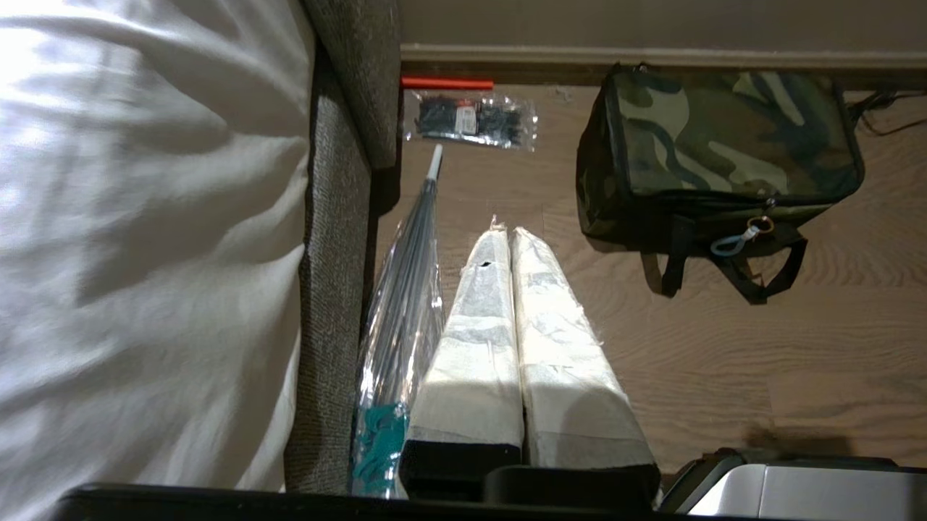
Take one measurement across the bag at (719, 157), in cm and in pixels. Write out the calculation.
Physical size ≈ 27.6 cm
Opposite edges: (715, 263), (724, 72)
Size in the image = √((724 - 715)² + (263 - 72)²) = 191 px
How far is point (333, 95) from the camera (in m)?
0.456
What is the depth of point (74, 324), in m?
0.165
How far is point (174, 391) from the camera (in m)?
0.207
